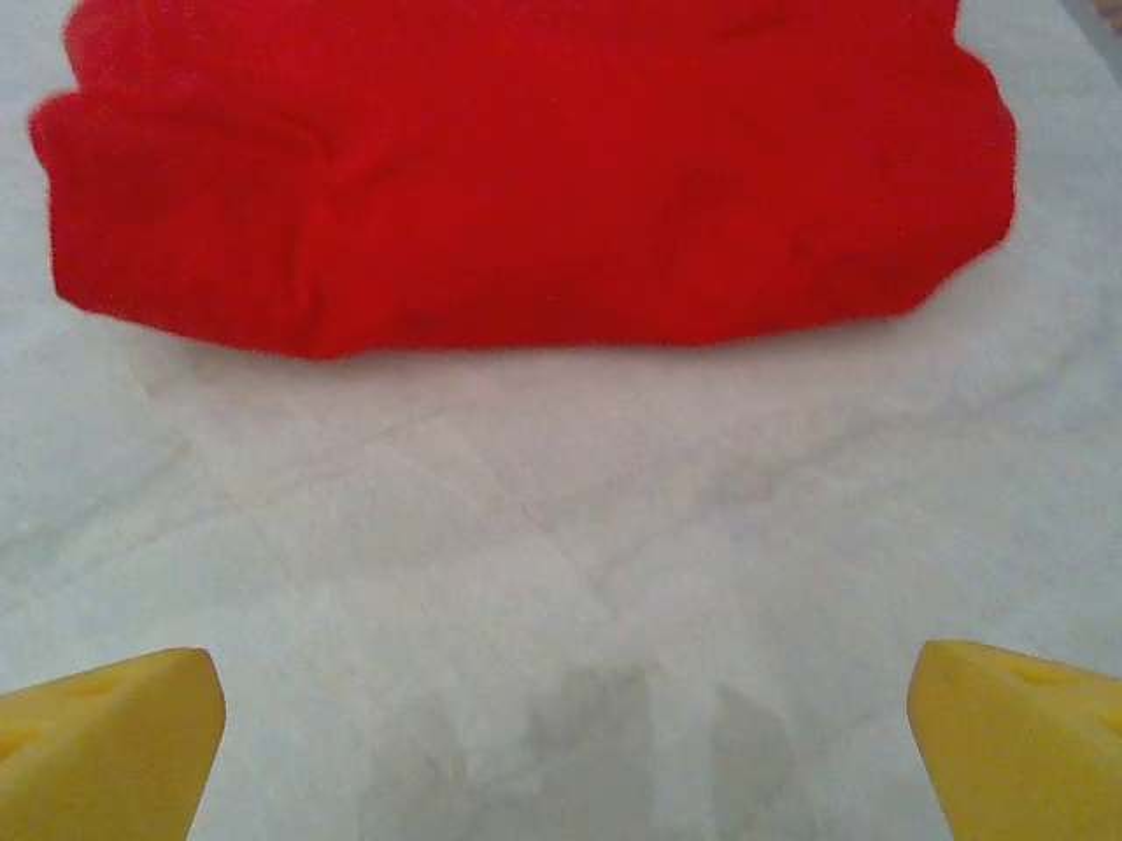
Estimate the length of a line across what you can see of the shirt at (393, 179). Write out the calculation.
Actual span ≈ 22.5 cm
Opposite edges: (48, 179), (1012, 179)
Span in pixels = 1012 − 48 = 964 px
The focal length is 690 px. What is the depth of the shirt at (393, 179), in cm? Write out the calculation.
Depth = focal length × actual span ÷ span in pixels = 690 × 22.5 ÷ 964 = 16.1 cm
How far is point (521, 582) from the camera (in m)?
0.171
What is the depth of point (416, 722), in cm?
15.9
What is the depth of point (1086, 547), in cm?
16.8
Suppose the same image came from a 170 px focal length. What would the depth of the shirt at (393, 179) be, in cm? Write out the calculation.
Depth = focal length × actual span ÷ span in pixels = 170 × 22.5 ÷ 964 = 4.0 cm
